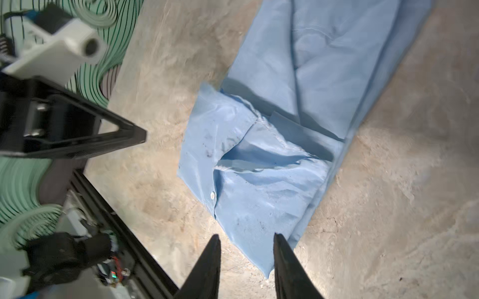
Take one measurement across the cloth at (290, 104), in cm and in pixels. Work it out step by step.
Physical span: about 22.4 cm
Opposite edges: (229, 70), (351, 139)
Apparent span = sqrt((351 - 229)^2 + (139 - 70)^2) = 140 px
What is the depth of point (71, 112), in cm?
16.0
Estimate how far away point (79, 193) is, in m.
0.54
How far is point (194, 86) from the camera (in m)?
0.38
